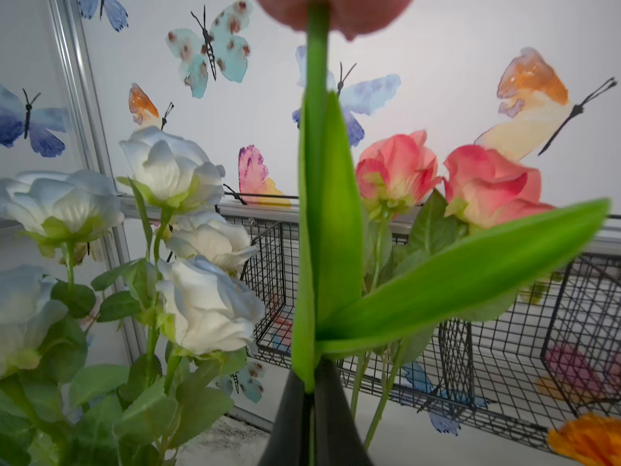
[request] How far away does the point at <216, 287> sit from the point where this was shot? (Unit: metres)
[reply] roughly 0.153 m
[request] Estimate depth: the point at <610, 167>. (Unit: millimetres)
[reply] roughly 272 mm
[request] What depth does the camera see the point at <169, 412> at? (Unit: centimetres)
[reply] roughly 15.6 cm
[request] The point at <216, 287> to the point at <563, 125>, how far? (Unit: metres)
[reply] roughly 0.369 m
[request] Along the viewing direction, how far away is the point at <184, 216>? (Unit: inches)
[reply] roughly 9.0 in
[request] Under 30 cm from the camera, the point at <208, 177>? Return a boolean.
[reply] true
